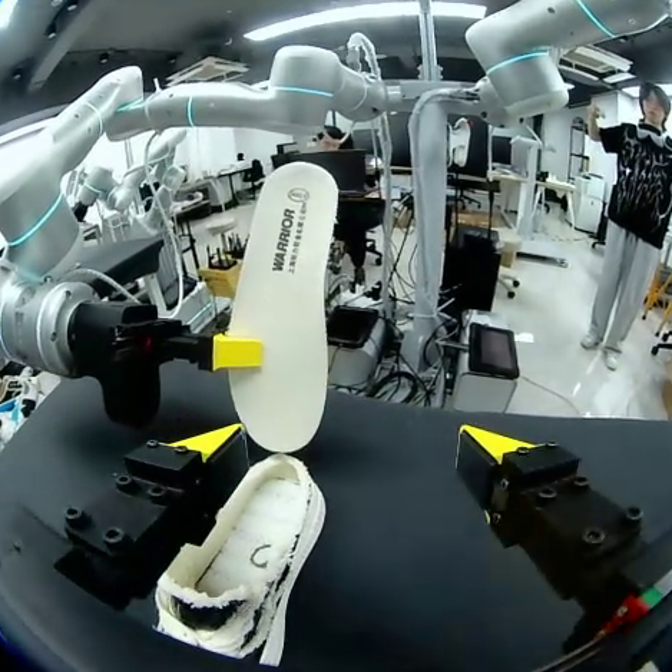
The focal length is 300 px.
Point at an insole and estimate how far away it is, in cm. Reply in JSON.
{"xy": [282, 324], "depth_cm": 23.5}
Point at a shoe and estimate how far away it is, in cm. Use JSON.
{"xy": [245, 569], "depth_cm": 18.5}
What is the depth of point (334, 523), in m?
0.235
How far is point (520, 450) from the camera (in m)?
0.064
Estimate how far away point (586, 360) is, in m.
1.477
